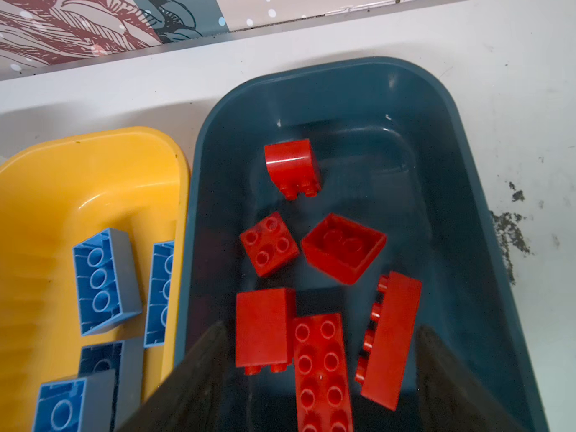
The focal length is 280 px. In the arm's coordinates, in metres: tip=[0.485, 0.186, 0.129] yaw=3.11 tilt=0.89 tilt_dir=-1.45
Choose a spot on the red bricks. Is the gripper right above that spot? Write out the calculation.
Red bricks: at (320, 365)
Going straight down, the gripper lands at: (344, 324)
Error right in the image ≈ -0.015 m
Error up in the image ≈ -0.020 m
Image right, in the arm's axes = (cos(yaw), sin(yaw)) = (cos(3.11), sin(3.11)) = (-1.000, 0.032)
Image up, in the arm's axes = (-sin(yaw), cos(yaw)) = (-0.032, -1.000)
Move = error right × image right + error up × image up = -0.015 × (-1.000, 0.032) + (-0.020) × (-0.032, -1.000) = (0.016, 0.020) m
New position = tip + move = (0.485, 0.186) + (0.016, 0.020) = (0.501, 0.206) m
Distance to move = √(0.016² + 0.020²) = 0.026 m
Lined up (within 0.02 m)? 0.026 ≥ 0.02, so no
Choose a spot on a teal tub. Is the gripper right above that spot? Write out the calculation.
Teal tub: at (448, 174)
Going straight down, the gripper lands at: (344, 324)
Error right in the image ≈ 0.070 m
Error up in the image ≈ 0.079 m
Image right, in the arm's axes = (cos(yaw), sin(yaw)) = (cos(3.11), sin(3.11)) = (-1.000, 0.032)
Image up, in the arm's axes = (-sin(yaw), cos(yaw)) = (-0.032, -1.000)
Move = error right × image right + error up × image up = 0.070 × (-1.000, 0.032) + 0.079 × (-0.032, -1.000) = (-0.073, -0.077) m
New position = tip + move = (0.485, 0.186) + (-0.073, -0.077) = (0.412, 0.109) m
Distance to move = √((-0.073)² + (-0.077)²) = 0.106 m
Lined up (within 0.02 m)? 0.106 ≥ 0.02, so no
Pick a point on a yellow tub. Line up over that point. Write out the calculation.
Yellow tub: at (29, 192)
Going straight down, the gripper lands at: (344, 324)
Error right in the image ≈ -0.237 m
Error up in the image ≈ 0.088 m
Image right, in the arm's axes = (cos(yaw), sin(yaw)) = (cos(3.11), sin(3.11)) = (-1.000, 0.032)
Image up, in the arm's axes = (-sin(yaw), cos(yaw)) = (-0.032, -1.000)
Move = error right × image right + error up × image up = -0.237 × (-1.000, 0.032) + 0.088 × (-0.032, -1.000) = (0.234, -0.096) m
New position = tip + move = (0.485, 0.186) + (0.234, -0.096) = (0.719, 0.090) m
Distance to move = √(0.234² + (-0.096)²) = 0.253 m
Lined up before the move (within 0.02 m)? 0.253 ≥ 0.02, so no
